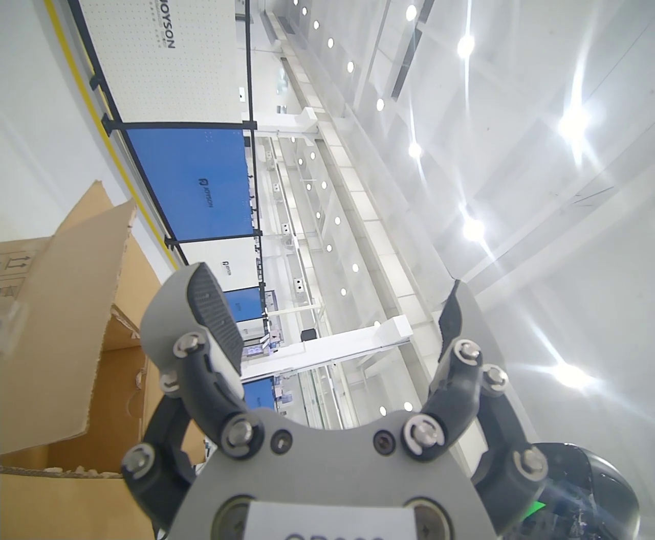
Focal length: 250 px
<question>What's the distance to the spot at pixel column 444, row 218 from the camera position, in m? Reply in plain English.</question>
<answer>About 4.86m.</answer>
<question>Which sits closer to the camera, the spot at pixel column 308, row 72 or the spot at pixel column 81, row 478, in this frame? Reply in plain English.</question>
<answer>The spot at pixel column 81, row 478 sits closer.</answer>
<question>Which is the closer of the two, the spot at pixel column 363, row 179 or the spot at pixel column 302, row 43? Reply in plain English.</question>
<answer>Looks like the spot at pixel column 363, row 179.</answer>
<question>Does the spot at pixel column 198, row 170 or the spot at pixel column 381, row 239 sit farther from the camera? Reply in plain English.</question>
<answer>Looks like the spot at pixel column 381, row 239.</answer>
